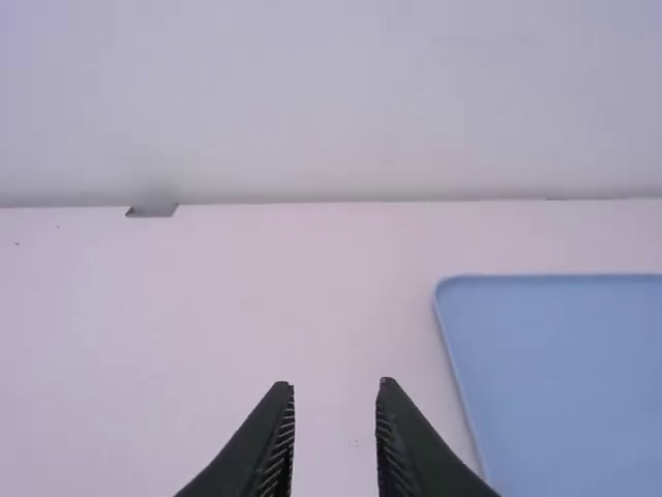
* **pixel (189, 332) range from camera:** 37.8 cm
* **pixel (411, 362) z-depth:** 35.0 cm
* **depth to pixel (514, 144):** 54.5 cm
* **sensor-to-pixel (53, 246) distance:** 49.0 cm
